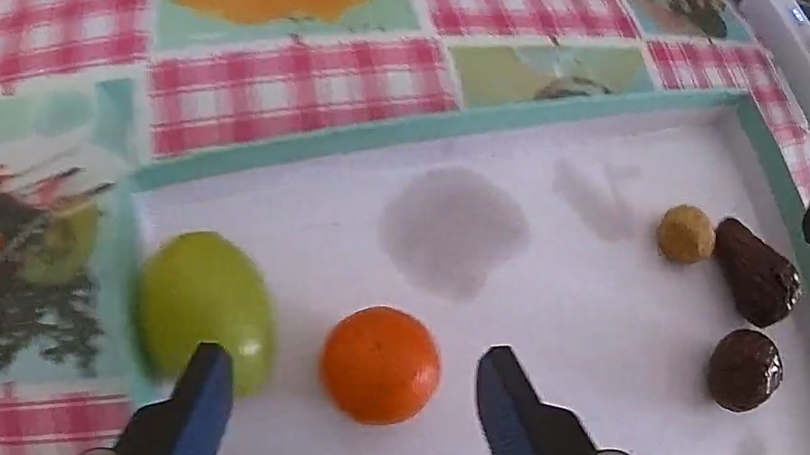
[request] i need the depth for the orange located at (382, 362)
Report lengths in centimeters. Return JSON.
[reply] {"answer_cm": 15}
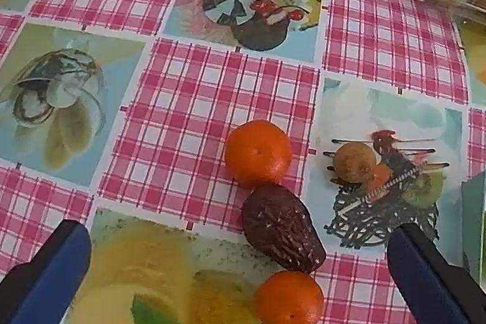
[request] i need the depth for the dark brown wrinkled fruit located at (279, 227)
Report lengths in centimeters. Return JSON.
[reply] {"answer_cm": 19}
